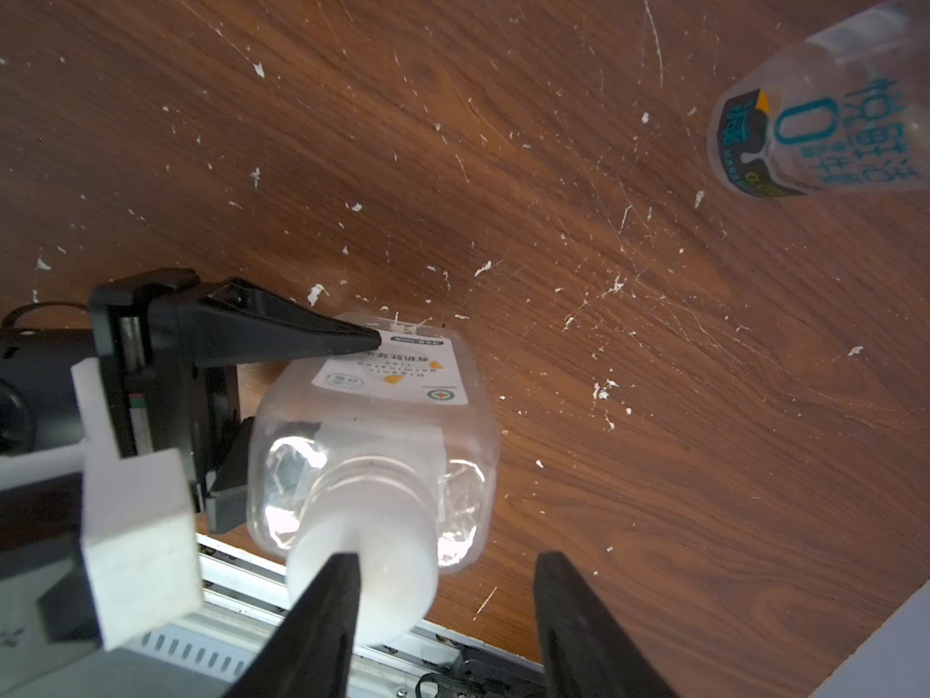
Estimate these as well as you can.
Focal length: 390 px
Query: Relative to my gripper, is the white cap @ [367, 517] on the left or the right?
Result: Hmm, left.
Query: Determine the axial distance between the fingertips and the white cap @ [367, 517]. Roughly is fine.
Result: That'd be 1 cm.
